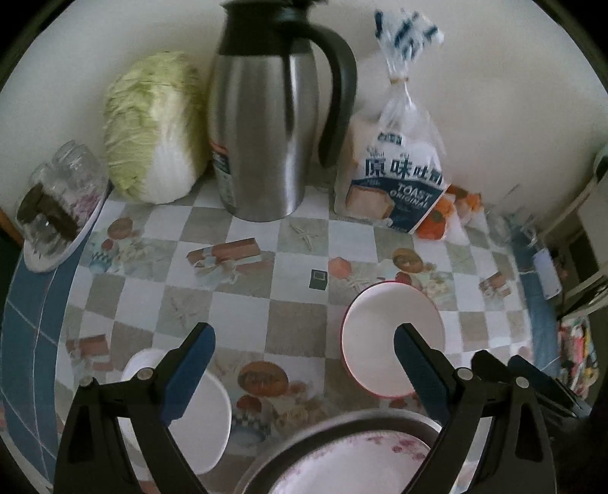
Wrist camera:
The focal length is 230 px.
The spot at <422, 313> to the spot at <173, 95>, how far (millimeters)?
344 mm

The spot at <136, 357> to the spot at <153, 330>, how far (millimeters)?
75 mm

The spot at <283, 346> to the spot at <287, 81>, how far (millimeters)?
265 mm

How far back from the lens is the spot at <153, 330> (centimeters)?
23 cm

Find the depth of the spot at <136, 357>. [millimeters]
156 mm

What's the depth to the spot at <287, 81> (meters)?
0.16 m

